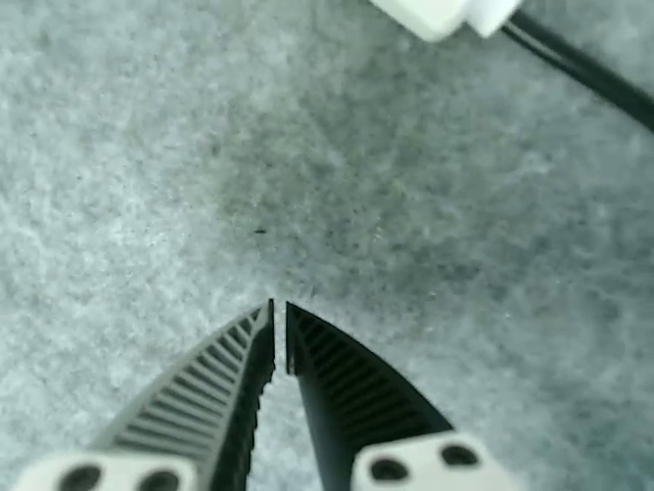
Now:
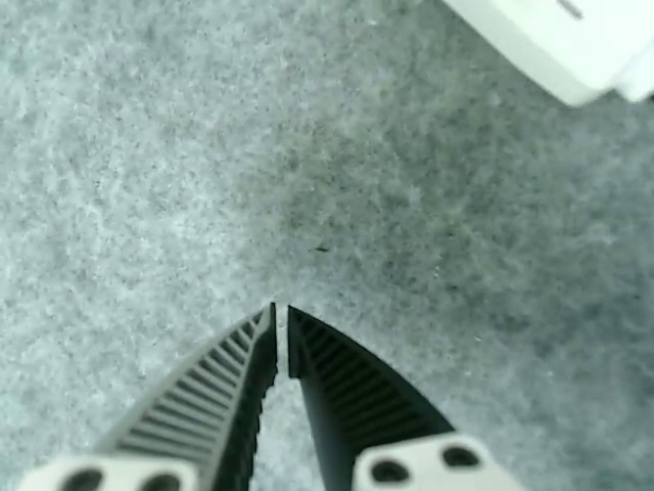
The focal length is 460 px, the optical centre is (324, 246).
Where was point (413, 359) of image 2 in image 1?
[373, 325]
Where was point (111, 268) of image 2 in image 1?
[61, 288]
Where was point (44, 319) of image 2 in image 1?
[11, 350]
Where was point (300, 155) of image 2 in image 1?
[221, 139]
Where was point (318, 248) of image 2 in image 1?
[257, 230]
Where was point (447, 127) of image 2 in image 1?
[360, 82]
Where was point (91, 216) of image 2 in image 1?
[29, 239]
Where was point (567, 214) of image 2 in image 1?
[498, 149]
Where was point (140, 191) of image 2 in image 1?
[71, 205]
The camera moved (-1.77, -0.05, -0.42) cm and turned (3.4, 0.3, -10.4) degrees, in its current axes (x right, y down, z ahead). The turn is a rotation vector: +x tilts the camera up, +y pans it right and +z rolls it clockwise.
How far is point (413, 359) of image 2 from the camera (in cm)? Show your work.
In image 1: (373, 325)
Lens distortion: small
Corrected for the turn = (373, 325) rotated by (-3.4, -0.3, 10.4) degrees = (353, 361)
Shift in x = 353 - 413 = -60 px
Pixels from centre = 353 - 324 = 29 px
Depth = (focal length · move right - pixels from centre · move ahead) / shift = (460 · (-1.77) - 29 · (-0.42)) / (-60) = (-814.2 - (-12.18)) / (-60) = -802.02 / (-60) = 13.4 cm
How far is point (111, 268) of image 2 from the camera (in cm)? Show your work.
In image 1: (61, 288)
Lens distortion: small
Corrected for the turn = (61, 288) rotated by (-3.4, -0.3, 10.4) degrees = (51, 267)
Shift in x = 51 - 111 = -60 px
Pixels from centre = 51 - 324 = -273 px
Depth = (focal length · move right - pixels from centre · move ahead) / shift = (460 · (-1.77) - (-273) · (-0.42)) / (-60) = (-814.2 - 114.66) / (-60) = -928.86 / (-60) = 15.5 cm
